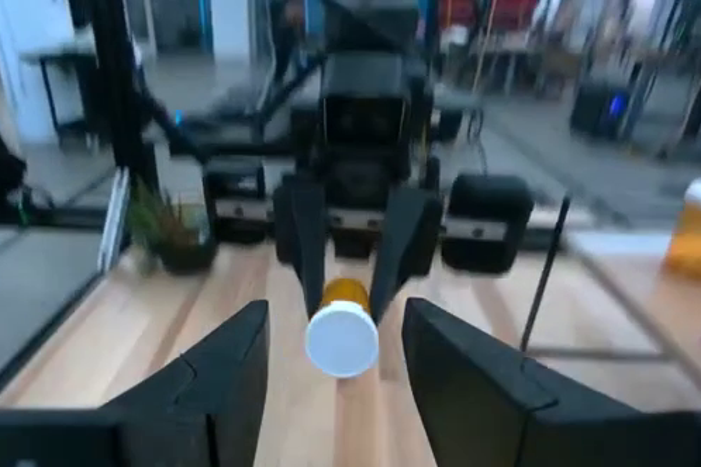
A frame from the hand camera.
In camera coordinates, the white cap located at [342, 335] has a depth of 16 cm.
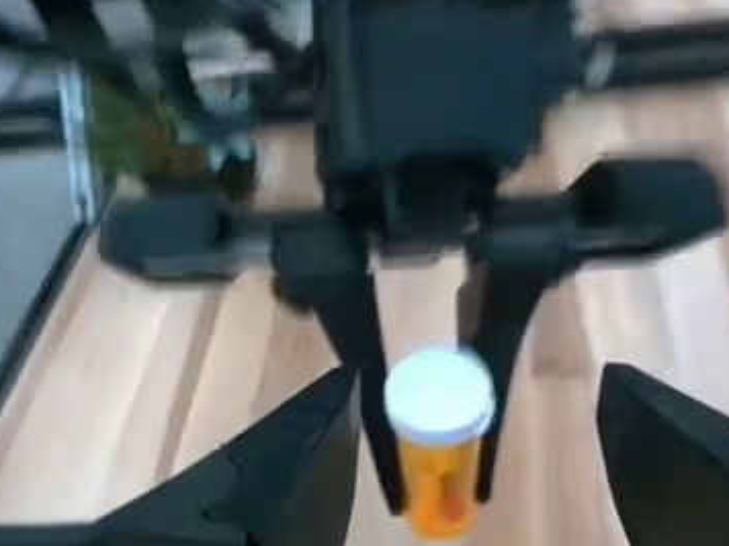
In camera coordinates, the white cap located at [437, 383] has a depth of 17 cm.
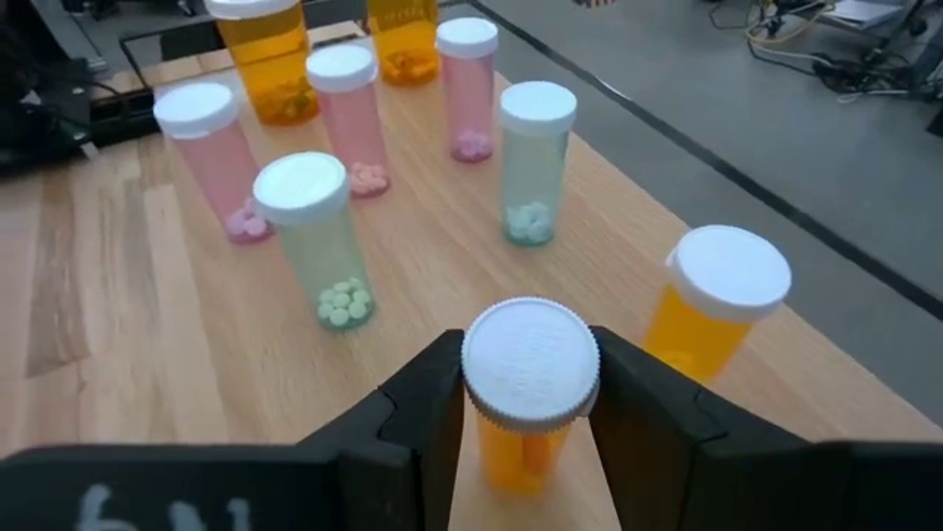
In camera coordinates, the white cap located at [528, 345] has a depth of 9 cm.
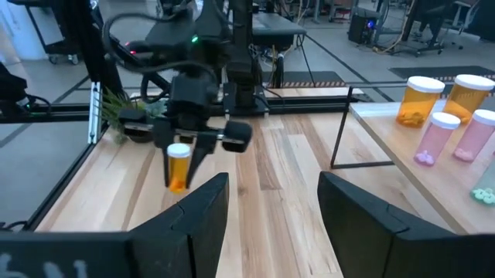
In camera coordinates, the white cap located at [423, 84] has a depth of 35 cm.
